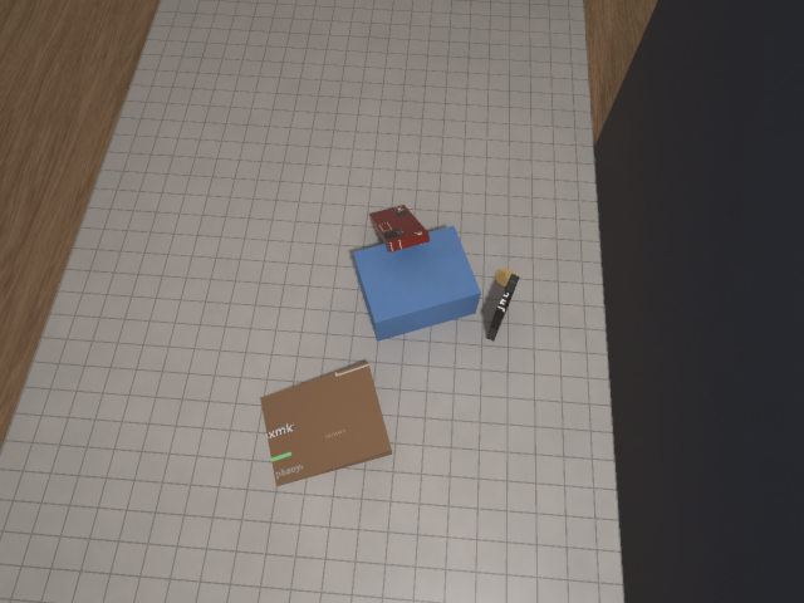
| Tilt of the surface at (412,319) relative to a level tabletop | 90° |
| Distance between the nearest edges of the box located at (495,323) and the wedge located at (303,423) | 134mm |
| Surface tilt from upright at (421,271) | 90° |
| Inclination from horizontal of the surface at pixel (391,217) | 40° |
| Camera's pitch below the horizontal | 65° |
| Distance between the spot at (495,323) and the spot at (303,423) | 225mm |
